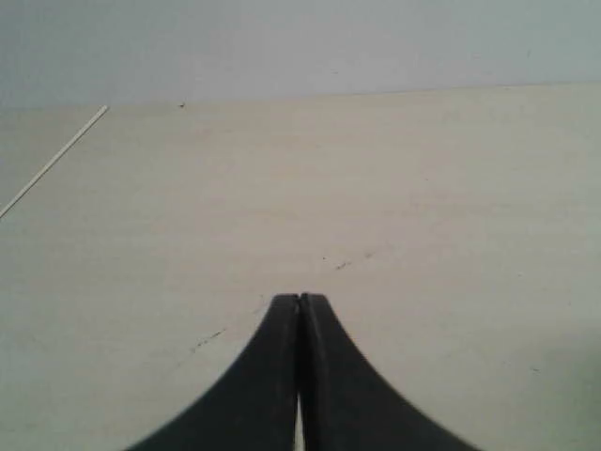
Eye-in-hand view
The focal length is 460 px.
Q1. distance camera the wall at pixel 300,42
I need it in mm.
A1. About 622 millimetres.

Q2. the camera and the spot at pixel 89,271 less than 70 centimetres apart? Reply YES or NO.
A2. YES.

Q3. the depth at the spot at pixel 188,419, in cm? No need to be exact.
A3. About 6 centimetres.

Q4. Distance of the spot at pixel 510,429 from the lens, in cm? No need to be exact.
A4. About 26 centimetres.

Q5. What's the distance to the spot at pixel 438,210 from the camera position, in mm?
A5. About 422 millimetres.

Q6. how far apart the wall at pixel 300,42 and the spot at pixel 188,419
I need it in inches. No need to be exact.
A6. About 24 inches.

